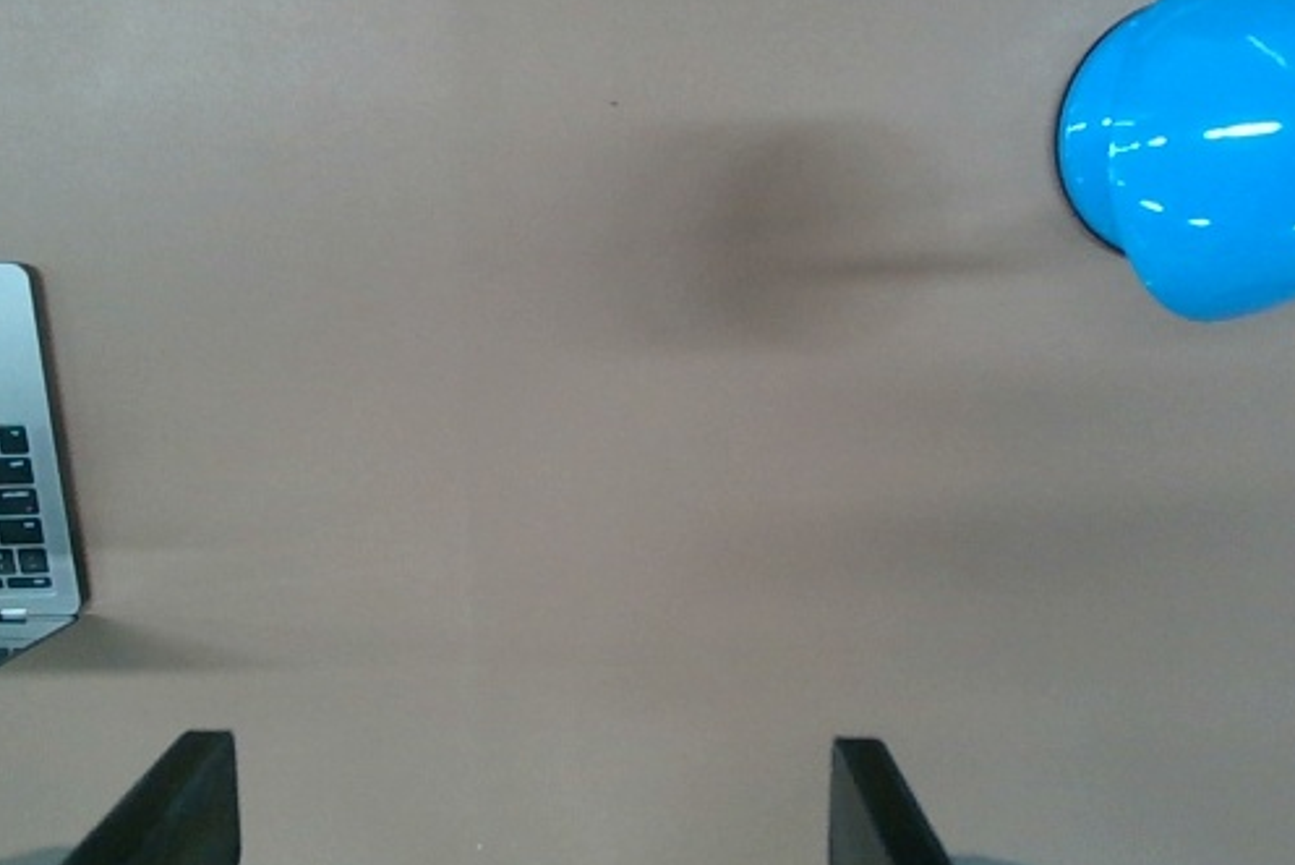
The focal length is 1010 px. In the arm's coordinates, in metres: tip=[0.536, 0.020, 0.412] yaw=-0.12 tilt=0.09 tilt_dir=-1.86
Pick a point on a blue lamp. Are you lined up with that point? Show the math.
Blue lamp: pixel (1249, 126)
Going straight down, the gripper lands at: (593, 349)
Error right in the picture ≈ 0.212 m
Error up in the picture ≈ 0.108 m
Picture right, in the arm's axes = (cos(yaw), sin(yaw)) = (cos(-0.12), sin(-0.12)) = (0.993, -0.120)
Picture up, in the arm's axes = (-sin(yaw), cos(yaw)) = (0.120, 0.993)
Move = error right · picture right + error up · picture up = 0.212 · (0.993, -0.120) + 0.108 · (0.120, 0.993) = (0.223, 0.082) m
Goal = tip + move = (0.536, 0.020) + (0.223, 0.082) = (0.759, 0.102) m
Length of the move = √(0.223² + 0.082²) = 0.238 m
Lined up (within 0.02 m)? 0.238 ≥ 0.02, so no
